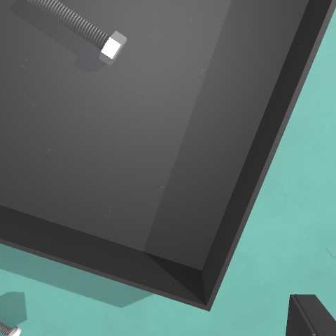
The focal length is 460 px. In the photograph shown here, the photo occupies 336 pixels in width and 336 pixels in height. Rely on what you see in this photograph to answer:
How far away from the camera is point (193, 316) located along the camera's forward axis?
250 mm

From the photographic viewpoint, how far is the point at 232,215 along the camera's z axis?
8.48 inches

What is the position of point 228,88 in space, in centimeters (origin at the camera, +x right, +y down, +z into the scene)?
(2.8, -3.7, 21.6)

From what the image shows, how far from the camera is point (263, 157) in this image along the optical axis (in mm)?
196

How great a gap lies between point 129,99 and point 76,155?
3.8 cm

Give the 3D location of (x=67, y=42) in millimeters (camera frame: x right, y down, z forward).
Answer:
(-46, -58, 211)

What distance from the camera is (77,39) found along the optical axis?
0.21 metres

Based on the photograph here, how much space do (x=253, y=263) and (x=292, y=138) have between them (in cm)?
6.7

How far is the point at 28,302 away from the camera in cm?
24.9

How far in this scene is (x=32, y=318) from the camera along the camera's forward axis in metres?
0.25

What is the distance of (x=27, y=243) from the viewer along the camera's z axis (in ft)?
0.67

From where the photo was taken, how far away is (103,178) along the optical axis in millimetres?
227

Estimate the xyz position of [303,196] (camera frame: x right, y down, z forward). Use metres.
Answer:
(0.066, 0.014, 0.233)

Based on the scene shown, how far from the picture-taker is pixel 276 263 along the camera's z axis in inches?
9.53

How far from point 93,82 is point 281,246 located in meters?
0.12
